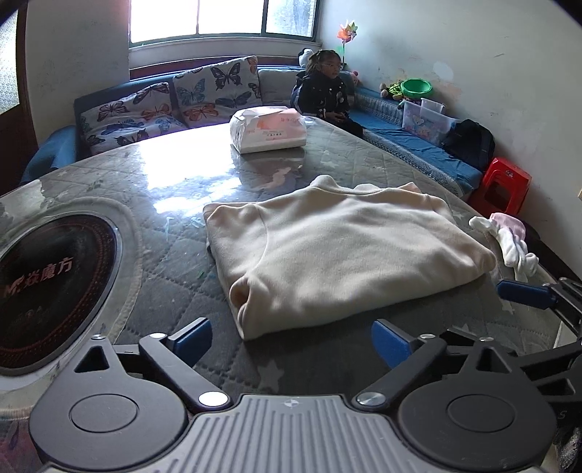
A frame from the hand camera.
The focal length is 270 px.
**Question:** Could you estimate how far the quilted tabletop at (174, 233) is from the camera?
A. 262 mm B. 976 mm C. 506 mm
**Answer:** A

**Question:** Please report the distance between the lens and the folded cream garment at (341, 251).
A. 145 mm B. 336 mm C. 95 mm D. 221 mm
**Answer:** D

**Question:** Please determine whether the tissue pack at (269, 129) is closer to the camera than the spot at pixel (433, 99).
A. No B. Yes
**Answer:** B

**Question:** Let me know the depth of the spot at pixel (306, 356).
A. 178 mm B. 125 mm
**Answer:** A

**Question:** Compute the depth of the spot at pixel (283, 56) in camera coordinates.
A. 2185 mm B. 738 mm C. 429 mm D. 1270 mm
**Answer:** A

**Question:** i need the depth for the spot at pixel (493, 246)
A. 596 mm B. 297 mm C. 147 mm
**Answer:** B

